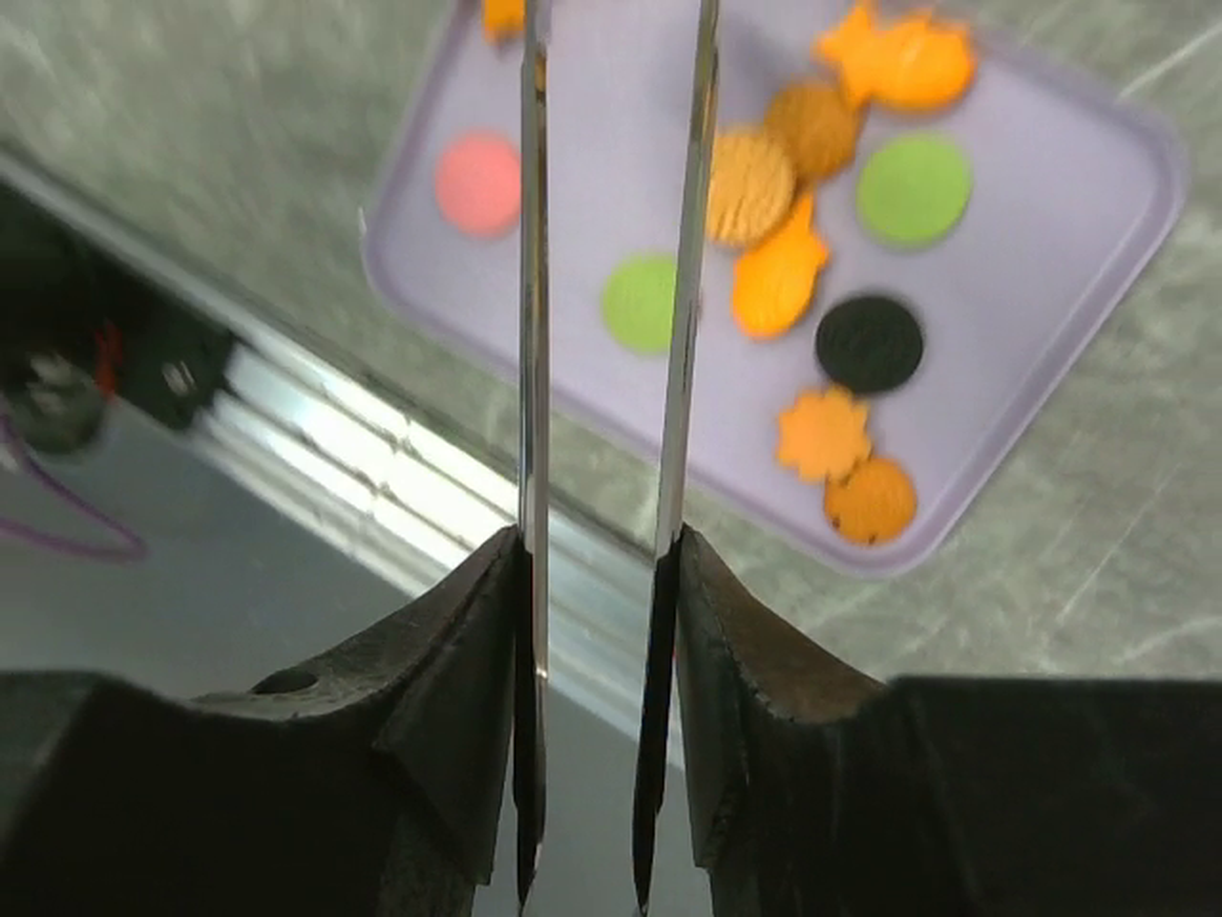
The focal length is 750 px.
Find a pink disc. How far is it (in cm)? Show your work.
Location: (478, 186)
Opposite edges: (478, 132), (478, 235)
Span in pixels = 235 - 132 = 103 px
Physical span ≈ 4.6 cm
Distance = focal length * physical span / span in pixels = 750 * 4.6 / 103 = 33.5 cm
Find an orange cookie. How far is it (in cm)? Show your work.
Location: (871, 505)
Opposite edges: (835, 528), (910, 481)
Span in pixels = sqrt((910 - 835)^2 + (528 - 481)^2) = 89 px
Physical span ≈ 3.9 cm
Distance = focal length * physical span / span in pixels = 750 * 3.9 / 89 = 32.9 cm
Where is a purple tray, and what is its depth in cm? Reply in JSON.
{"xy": [1079, 191], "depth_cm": 30.2}
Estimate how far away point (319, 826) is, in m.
0.06
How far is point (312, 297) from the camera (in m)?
0.39
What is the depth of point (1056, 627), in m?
0.35
